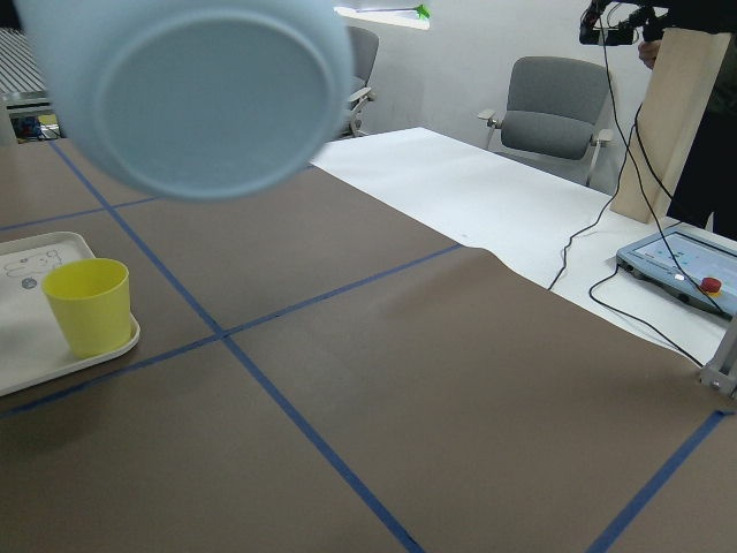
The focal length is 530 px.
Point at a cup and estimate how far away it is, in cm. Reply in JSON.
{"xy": [70, 288], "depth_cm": 54.3}
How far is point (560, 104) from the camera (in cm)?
249.6
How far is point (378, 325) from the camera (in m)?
0.630
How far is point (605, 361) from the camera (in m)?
0.598
